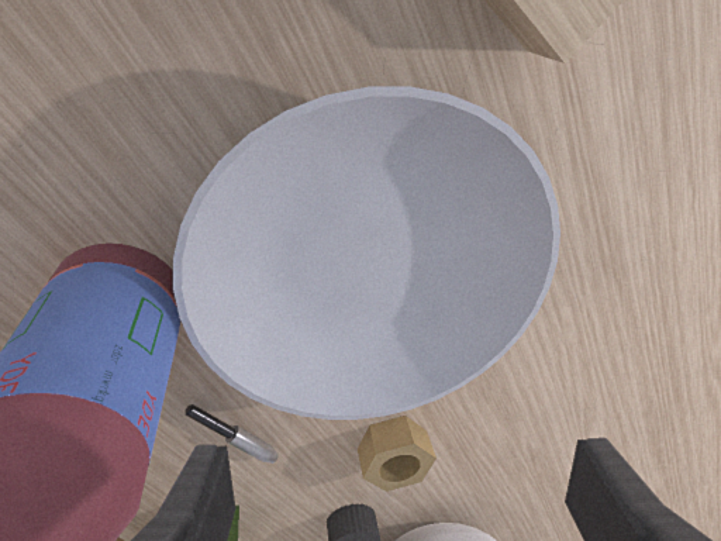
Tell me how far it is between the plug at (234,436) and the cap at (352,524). about 114mm
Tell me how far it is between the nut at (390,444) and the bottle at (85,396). about 178mm
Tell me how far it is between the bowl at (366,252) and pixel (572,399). about 184mm
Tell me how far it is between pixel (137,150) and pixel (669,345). about 309mm
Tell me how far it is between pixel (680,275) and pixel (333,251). about 195mm
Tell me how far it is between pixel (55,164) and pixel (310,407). about 145mm
